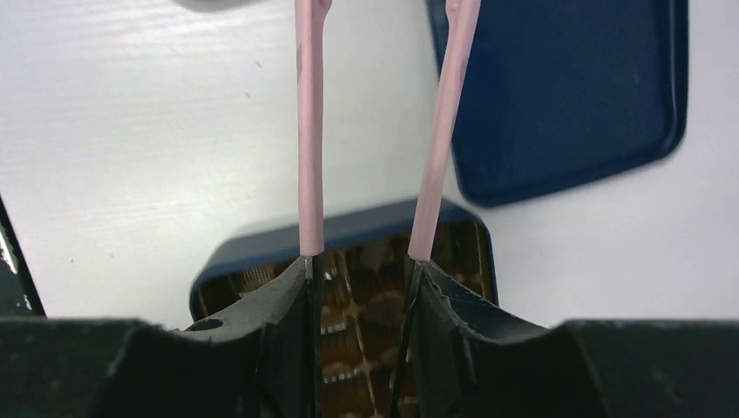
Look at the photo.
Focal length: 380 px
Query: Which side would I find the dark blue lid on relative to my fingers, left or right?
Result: right
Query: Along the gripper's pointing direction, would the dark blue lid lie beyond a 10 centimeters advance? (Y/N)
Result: Y
